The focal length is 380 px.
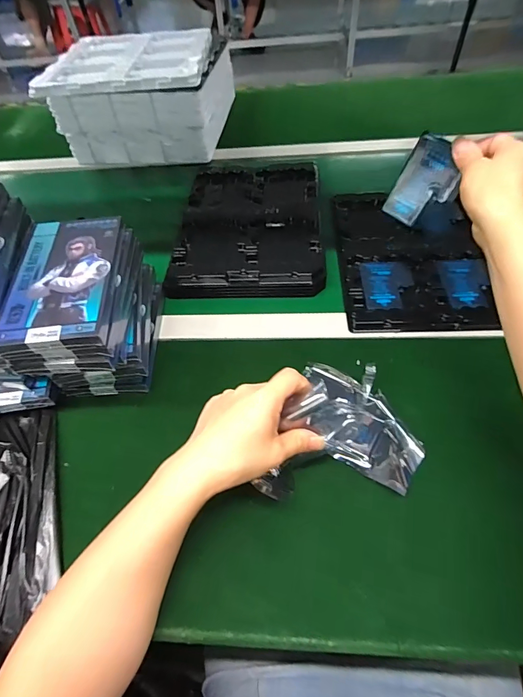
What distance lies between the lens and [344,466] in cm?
36.5

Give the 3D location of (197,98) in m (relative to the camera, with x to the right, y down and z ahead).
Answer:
(-0.111, -0.430, 0.659)

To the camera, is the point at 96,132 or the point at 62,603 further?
the point at 96,132

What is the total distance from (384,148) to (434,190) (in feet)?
1.29

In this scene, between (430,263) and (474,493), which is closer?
(474,493)

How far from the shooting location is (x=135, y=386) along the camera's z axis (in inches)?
16.73

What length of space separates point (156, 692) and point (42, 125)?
1210 mm

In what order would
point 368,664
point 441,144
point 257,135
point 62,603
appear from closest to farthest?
point 62,603 < point 441,144 < point 368,664 < point 257,135

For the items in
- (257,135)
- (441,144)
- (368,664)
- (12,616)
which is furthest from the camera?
(257,135)

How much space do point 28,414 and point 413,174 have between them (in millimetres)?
511

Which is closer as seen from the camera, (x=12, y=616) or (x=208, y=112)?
(x=12, y=616)

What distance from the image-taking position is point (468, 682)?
0.45 meters

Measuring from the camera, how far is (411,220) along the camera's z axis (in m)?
0.45

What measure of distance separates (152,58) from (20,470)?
0.76 m

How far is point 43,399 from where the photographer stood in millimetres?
414

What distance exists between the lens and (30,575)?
0.32 metres

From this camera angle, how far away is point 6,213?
0.40 m

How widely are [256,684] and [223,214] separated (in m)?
0.63

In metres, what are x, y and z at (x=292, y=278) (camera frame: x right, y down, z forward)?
(0.040, -0.091, 0.497)

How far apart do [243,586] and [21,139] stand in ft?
3.33

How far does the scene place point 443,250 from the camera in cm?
54.2

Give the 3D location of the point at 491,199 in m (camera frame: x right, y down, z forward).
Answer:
(0.199, -0.128, 0.333)

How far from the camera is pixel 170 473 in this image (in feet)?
0.95
